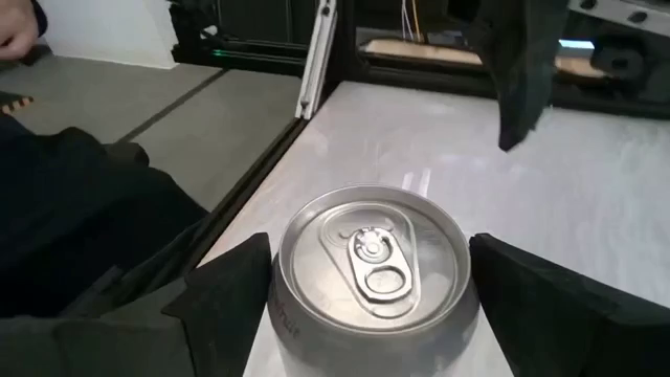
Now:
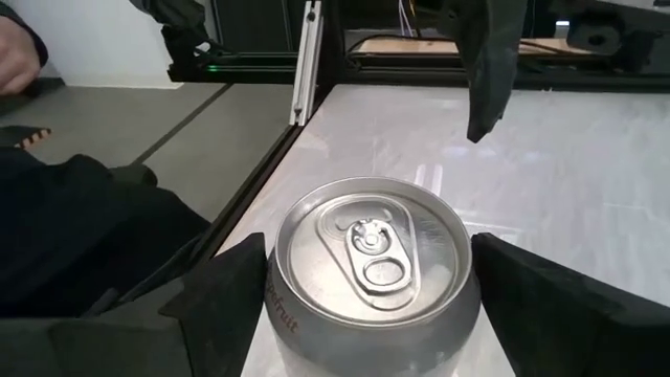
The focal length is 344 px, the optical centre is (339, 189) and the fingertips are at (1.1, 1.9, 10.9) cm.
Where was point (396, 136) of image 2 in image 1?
[399, 139]
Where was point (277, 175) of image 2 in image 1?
[280, 168]
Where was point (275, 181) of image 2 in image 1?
[278, 174]
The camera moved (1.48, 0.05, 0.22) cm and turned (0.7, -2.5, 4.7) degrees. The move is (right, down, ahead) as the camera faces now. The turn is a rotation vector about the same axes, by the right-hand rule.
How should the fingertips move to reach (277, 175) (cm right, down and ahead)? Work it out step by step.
Match in image 1: (280, 168)
Lens distortion: small
Without the rotation = (280, 168) rotated by (-0.7, 2.5, -4.7) degrees = (294, 177)
Disparity in x = 294 - 277 = 17 px
Pixels from centre = 294 - 339 = -45 px
Depth = (focal length · move right - pixels from centre · move ahead) / disparity = (344 · 1.48 - (-45) · 0.22) / 17 = (509.12 - (-9.9)) / 17 = 519.02 / 17 = 30.5 cm
Right of the camera = (x - centre x) · depth / focal length = (277 - 339) · 30.5 / 344 = -5.5 cm
Down from the camera = (y - centre y) · depth / focal length = (175 - 189) · 30.5 / 344 = -1.2 cm
Offset = (right, down, depth) - fingertips = (-5.5, -1.2, 30.5) - (1.1, 1.9, 10.9) = (-6.6, -3.1, 19.6) cm
Between the fingers? no
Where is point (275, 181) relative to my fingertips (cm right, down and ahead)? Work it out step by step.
Match in image 1: (278, 174)
Lens distortion: small
Without the rotation = (278, 174) rotated by (-0.7, 2.5, -4.7) degrees = (293, 183)
Disparity in x = 293 - 275 = 18 px
Pixels from centre = 293 - 339 = -46 px
Depth = (focal length · move right - pixels from centre · move ahead) / disparity = (344 · 1.48 - (-46) · 0.22) / 18 = (509.12 - (-10.12)) / 18 = 519.24 / 18 = 28.8 cm
Right of the camera = (x - centre x) · depth / focal length = (275 - 339) · 28.8 / 344 = -5.4 cm
Down from the camera = (y - centre y) · depth / focal length = (181 - 189) · 28.8 / 344 = -0.7 cm
Offset = (right, down, depth) - fingertips = (-5.4, -0.7, 28.8) - (1.1, 1.9, 10.9) = (-6.5, -2.6, 17.9) cm
Between the fingers? no
